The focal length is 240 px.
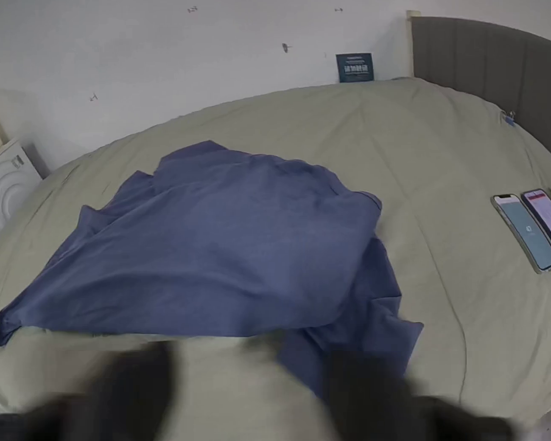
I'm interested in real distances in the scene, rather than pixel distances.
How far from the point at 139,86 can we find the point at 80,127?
0.458 m

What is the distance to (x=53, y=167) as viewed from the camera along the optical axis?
110.8 cm

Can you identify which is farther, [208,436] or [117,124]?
[117,124]

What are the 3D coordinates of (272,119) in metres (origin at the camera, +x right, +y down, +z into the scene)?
(-0.003, -0.277, 0.625)

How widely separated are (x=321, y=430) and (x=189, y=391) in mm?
126

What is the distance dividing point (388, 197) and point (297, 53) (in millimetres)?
936

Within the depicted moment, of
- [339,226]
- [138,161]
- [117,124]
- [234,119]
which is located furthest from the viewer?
[117,124]

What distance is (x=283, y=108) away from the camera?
69.0 centimetres

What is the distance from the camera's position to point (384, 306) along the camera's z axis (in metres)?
0.191

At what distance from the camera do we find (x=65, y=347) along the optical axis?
20.9 cm

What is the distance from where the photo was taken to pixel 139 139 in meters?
0.820

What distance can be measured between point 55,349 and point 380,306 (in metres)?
0.414

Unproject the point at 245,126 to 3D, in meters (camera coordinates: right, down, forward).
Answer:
(-0.076, -0.255, 0.621)

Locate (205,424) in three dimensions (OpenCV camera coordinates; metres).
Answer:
(-0.057, 0.179, 0.154)

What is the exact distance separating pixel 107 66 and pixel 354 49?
117.3 cm

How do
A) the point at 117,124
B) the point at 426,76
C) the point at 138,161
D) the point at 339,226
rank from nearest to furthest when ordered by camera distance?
the point at 339,226
the point at 138,161
the point at 426,76
the point at 117,124

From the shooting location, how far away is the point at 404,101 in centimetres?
60.0

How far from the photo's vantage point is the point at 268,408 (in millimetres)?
162

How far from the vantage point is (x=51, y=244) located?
397 mm

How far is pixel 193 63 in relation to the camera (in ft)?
2.967

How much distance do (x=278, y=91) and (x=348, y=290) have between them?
1.062 metres

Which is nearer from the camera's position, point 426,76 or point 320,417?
point 320,417
